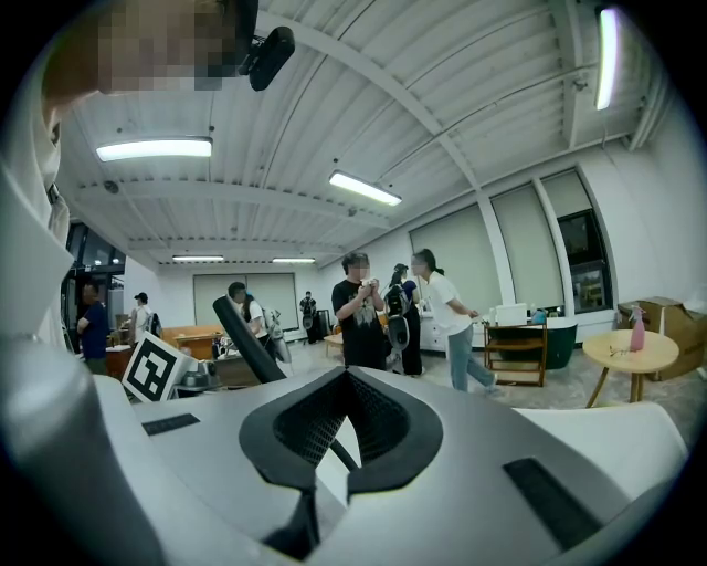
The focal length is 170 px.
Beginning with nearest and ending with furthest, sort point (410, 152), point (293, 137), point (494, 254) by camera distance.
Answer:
point (293, 137) → point (410, 152) → point (494, 254)

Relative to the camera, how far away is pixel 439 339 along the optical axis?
97.86 inches

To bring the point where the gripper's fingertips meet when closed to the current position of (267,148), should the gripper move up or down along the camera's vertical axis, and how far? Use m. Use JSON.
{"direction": "up", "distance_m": 1.493}

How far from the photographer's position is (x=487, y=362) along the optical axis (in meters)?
1.620

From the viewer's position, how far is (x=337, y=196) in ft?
8.147

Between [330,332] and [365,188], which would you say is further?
[330,332]

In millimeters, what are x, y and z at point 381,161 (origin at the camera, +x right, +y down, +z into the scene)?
(372, -1567, 1849)

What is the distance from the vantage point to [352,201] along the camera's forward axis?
2685mm

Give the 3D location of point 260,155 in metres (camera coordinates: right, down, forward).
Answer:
(-1.019, -1.421, 1.433)

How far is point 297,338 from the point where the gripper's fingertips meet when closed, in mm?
5557

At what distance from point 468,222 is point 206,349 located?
656.9 cm

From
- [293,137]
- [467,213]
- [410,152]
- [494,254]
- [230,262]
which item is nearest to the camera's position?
[293,137]

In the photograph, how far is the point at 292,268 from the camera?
530.5 centimetres

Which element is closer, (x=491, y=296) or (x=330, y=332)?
(x=491, y=296)

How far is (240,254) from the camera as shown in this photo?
408.7 centimetres

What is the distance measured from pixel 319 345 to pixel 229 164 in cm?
443.8

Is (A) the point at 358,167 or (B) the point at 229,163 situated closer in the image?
(B) the point at 229,163

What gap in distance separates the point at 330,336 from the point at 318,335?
1585 mm

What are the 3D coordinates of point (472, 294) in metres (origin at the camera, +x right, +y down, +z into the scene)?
(2.110, 0.185, 2.582)

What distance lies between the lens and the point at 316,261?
5.441m

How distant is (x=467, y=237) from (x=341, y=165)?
7.909 ft

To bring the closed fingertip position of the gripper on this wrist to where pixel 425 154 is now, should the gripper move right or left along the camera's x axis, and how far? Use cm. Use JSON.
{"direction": "right", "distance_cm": 94.1}

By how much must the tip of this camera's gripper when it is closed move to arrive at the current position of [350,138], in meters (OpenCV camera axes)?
(-0.013, -1.614, 1.355)

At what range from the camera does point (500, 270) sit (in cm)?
209.5

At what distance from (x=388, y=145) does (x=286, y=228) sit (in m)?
2.448

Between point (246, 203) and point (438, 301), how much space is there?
287.1 cm

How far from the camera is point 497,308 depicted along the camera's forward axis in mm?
1448
